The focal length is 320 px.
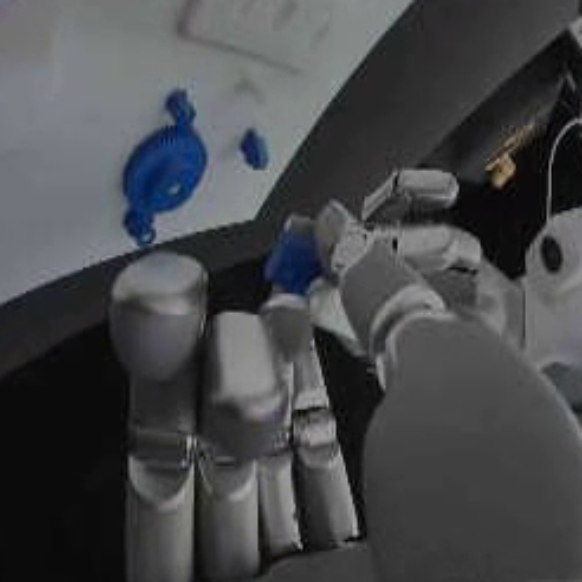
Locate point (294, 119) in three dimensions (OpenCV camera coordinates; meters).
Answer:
(0.000, -0.123, 0.278)

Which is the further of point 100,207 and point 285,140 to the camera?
point 285,140

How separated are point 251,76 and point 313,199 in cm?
27.1

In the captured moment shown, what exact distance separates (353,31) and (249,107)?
0.298 feet

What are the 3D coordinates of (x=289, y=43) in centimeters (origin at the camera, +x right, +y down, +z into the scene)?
(-0.6, -13.0, 19.2)

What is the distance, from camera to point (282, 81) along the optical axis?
0.228 metres

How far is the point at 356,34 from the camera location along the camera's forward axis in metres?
0.224

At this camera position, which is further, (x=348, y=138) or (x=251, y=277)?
(x=251, y=277)

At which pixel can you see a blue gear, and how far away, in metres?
(162, 169), 0.201 metres

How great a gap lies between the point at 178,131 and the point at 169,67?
39 mm

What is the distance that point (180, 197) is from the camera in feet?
0.736

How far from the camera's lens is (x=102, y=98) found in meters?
0.148

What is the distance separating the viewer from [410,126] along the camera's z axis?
45.5 cm

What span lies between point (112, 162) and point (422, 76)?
34.2cm

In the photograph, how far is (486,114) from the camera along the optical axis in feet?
3.370

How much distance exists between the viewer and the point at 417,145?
547 mm

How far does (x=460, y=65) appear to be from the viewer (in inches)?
14.26

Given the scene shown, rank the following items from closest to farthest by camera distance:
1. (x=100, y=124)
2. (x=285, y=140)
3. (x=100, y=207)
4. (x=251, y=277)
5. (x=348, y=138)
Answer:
(x=100, y=124) < (x=100, y=207) < (x=285, y=140) < (x=348, y=138) < (x=251, y=277)
